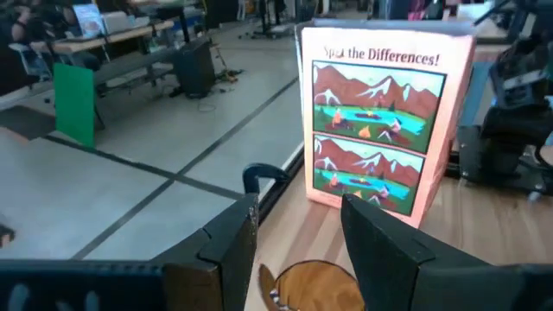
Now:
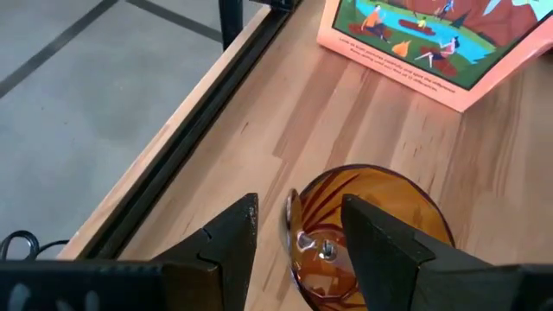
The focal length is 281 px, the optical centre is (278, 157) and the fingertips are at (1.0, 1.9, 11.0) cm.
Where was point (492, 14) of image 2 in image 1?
[396, 171]
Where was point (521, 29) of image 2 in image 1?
[415, 177]
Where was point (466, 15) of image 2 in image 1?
[383, 173]
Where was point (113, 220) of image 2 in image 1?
out of view
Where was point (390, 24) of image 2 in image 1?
[345, 182]
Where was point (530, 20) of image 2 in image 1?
[415, 172]
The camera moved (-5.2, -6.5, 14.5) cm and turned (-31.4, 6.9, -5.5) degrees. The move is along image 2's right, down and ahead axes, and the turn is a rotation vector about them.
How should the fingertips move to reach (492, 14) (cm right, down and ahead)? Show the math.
Same point in image 1: (396, 171)
Lens distortion: small
Corrected for the turn = (396, 171) rotated by (31.4, -6.9, 5.5) degrees = (375, 19)
Disparity in x = 375 − 492 = -117 px
Pixels from centre = 375 − 278 = 97 px
Depth = (focal length × move right − pixels from centre × move ahead) ÷ disparity = (281 × (-5.2) − 97 × 14.5) ÷ (-117) = (-1461.2 − 1406.5) ÷ (-117) = -2867.7 ÷ (-117) = 24.5 cm
Right of the camera ≈ 18.9 cm
Down from the camera ≈ -12.7 cm
Offset = (right, down, depth) − fingertips = (18.9, -12.7, 24.5) − (1.0, 1.9, 11.0) = (17.9, -14.6, 13.5) cm
Is that point where the fingertips would close? no
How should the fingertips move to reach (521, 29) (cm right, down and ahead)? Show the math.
Same point in image 1: (415, 177)
Lens distortion: small
Corrected for the turn = (415, 177) rotated by (31.4, -6.9, 5.5) degrees = (392, 28)
Disparity in x = 392 − 521 = -129 px
Pixels from centre = 392 − 278 = 114 px
Depth = (focal length × move right − pixels from centre × move ahead) ÷ disparity = (281 × (-5.2) − 114 × 14.5) ÷ (-129) = (-1461.2 − 1653) ÷ (-129) = -3114.2 ÷ (-129) = 24.1 cm
Right of the camera ≈ 21.1 cm
Down from the camera ≈ -11.1 cm
Offset = (right, down, depth) − fingertips = (21.1, -11.1, 24.1) − (1.0, 1.9, 11.0) = (20.1, -13.0, 13.1) cm
Is that point where the fingertips would close? no
